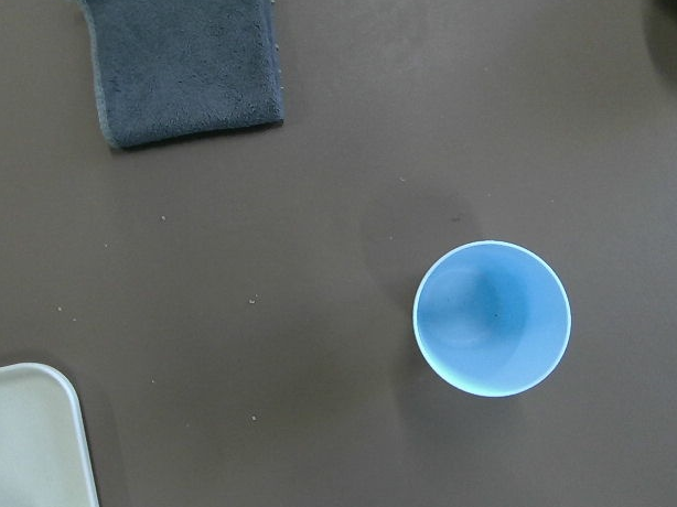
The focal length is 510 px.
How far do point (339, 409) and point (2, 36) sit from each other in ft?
1.166

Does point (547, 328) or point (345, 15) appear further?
point (345, 15)

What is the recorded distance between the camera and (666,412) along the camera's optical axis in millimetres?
325

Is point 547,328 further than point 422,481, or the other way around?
point 422,481

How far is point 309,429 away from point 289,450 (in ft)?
0.063

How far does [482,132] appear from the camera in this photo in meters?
0.339

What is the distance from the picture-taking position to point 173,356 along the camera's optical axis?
0.345m

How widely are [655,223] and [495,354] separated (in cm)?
13.9

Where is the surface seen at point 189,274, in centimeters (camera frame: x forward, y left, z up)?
(34.7, 10.2, -1.5)

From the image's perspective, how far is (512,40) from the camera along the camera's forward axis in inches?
13.37

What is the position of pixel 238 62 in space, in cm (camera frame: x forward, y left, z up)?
(33.9, 6.7, 12.8)

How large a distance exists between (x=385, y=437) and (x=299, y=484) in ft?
0.213

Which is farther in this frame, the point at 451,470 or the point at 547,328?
the point at 451,470

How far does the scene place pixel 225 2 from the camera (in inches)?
13.41

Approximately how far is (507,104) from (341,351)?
0.198 metres

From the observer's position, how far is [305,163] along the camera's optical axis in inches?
13.58

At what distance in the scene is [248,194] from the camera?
34.6cm

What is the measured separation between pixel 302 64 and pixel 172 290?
178 mm

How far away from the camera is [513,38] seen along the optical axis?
0.340 m

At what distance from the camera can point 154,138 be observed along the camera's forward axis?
34.3 cm

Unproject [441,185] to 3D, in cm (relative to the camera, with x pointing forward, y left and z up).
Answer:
(33.9, -6.8, 4.5)
